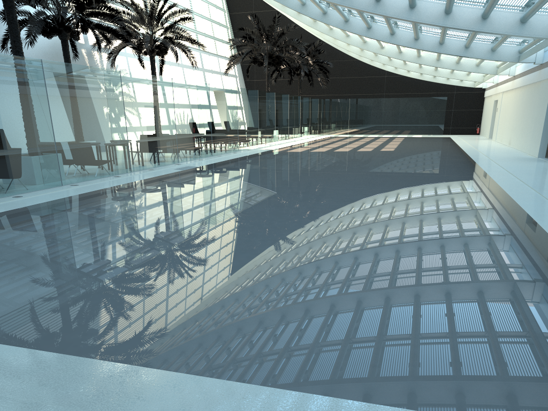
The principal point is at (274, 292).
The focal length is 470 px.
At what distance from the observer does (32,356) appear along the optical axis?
3.20m

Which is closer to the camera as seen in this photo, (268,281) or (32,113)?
(268,281)

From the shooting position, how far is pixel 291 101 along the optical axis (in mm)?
28280

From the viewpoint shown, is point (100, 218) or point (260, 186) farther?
point (260, 186)

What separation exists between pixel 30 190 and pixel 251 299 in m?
7.95

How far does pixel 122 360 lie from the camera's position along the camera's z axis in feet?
10.3

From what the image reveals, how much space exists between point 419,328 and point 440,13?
1240 centimetres

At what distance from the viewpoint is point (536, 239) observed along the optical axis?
6.07 m

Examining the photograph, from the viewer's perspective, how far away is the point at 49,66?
10.1 metres

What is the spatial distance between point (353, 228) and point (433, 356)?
150 inches

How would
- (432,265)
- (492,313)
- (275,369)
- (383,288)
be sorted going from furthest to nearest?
(432,265) → (383,288) → (492,313) → (275,369)

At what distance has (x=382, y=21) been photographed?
18.4 metres

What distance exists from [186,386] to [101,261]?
299 cm

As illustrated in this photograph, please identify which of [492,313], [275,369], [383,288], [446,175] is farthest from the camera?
[446,175]

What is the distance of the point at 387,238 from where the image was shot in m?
6.17

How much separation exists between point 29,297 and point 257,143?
67.1 ft

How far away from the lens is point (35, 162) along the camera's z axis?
9989mm

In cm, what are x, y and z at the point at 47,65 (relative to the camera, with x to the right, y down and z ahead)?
(-488, -490, 1006)

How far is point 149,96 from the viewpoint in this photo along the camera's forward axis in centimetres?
1385

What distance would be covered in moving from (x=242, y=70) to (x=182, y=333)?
3977 centimetres

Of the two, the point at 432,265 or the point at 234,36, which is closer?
the point at 432,265

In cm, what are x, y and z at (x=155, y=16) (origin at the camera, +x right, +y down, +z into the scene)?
(-528, -1229, 2077)

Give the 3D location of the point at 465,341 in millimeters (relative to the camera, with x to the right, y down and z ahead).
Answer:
(1384, 353, 3374)
